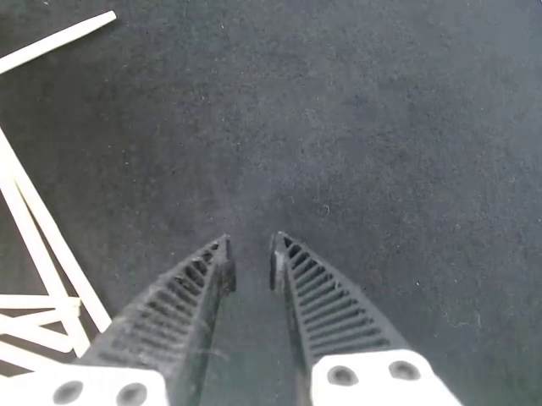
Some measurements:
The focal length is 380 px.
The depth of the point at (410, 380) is 76 mm.
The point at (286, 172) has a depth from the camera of 195 mm.
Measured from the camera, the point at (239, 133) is 196 mm away.
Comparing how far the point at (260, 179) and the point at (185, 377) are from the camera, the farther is the point at (260, 179).
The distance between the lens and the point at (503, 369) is 186 mm.
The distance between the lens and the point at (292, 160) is 197 mm.
